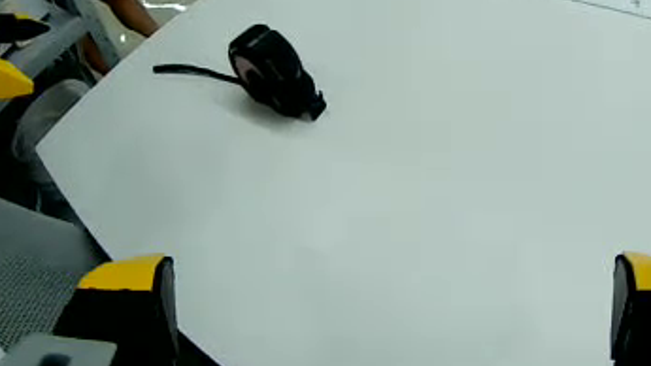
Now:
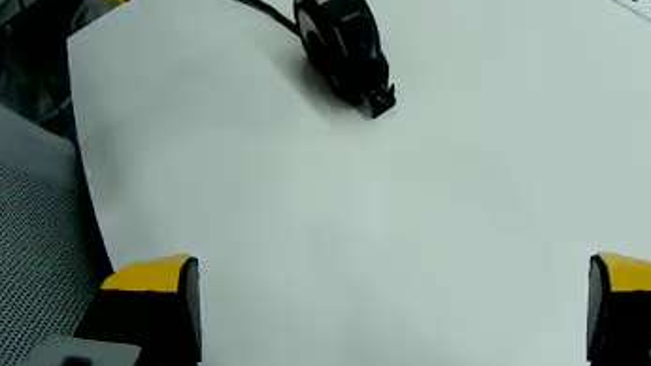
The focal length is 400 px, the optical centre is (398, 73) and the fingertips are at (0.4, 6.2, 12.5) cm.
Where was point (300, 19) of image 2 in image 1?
[238, 64]
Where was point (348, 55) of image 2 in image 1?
[282, 79]
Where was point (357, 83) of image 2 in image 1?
[295, 99]
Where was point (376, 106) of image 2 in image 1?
[313, 112]
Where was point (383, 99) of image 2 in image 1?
[317, 103]
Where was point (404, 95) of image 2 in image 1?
[332, 100]
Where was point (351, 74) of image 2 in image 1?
[288, 92]
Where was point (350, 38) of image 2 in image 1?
[280, 66]
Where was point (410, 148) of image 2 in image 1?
[353, 143]
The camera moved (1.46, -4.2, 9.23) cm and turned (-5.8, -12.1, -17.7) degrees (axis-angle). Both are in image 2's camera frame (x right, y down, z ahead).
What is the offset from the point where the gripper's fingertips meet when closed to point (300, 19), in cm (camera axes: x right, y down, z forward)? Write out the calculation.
Same point in image 1: (238, 64)
Lens distortion: too large to triangulate
Depth by eye ≈ 32.4 cm
Right of the camera ≈ -8.1 cm
Down from the camera ≈ -4.5 cm
Offset = (right, down, depth) - fingertips = (-8.1, -4.5, 32.4) - (0.4, 6.2, 12.5) = (-8.5, -10.7, 19.9) cm
Between the fingers? no
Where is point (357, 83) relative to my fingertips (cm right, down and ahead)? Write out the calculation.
Same point in image 1: (295, 99)
Lens distortion: small
Corrected for the turn = (295, 99) rotated by (5.8, 12.1, 17.7) degrees = (384, 40)
Shift in y = 40 - 83 = -43 px
Pixels from centre = 40 - 73 = -33 px
Depth = (focal length × move down - pixels from centre × move ahead) / shift = (400 × (-4.2) - (-33) × 9.23) / (-43) = (-1680 - (-304.59)) / (-43) = -1375.41 / (-43) = 32.0 cm
Right of the camera = (x - centre x) × depth / focal length = (357 - 398) × 32.0 / 400 = -3.3 cm
Down from the camera = (y - centre y) × depth / focal length = (83 - 73) × 32.0 / 400 = 0.8 cm
Offset = (right, down, depth) - fingertips = (-3.3, 0.8, 32.0) - (0.4, 6.2, 12.5) = (-3.7, -5.4, 19.5) cm
Between the fingers? no
